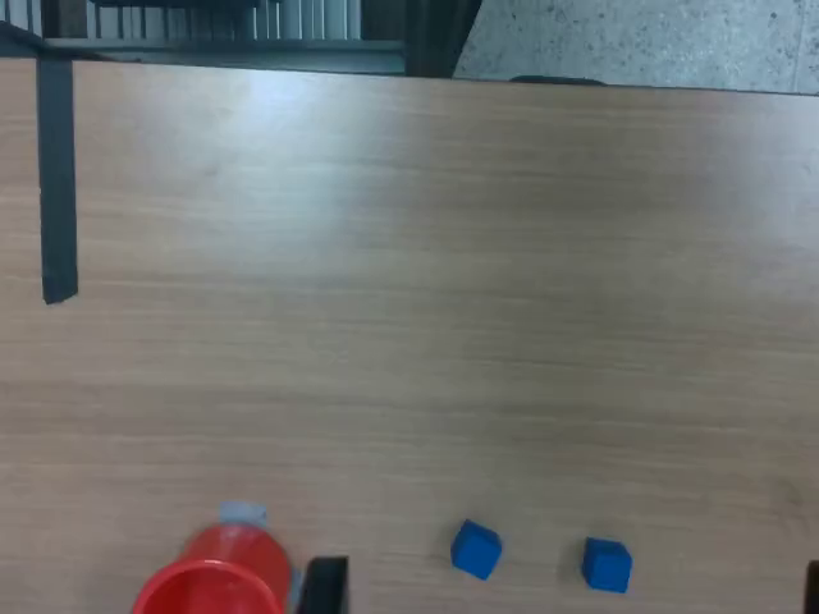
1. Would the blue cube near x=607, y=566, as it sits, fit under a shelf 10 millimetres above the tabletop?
No.
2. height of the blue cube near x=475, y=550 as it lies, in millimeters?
Approximately 27 millimetres.
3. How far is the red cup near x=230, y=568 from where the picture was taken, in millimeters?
Approximately 476 millimetres.
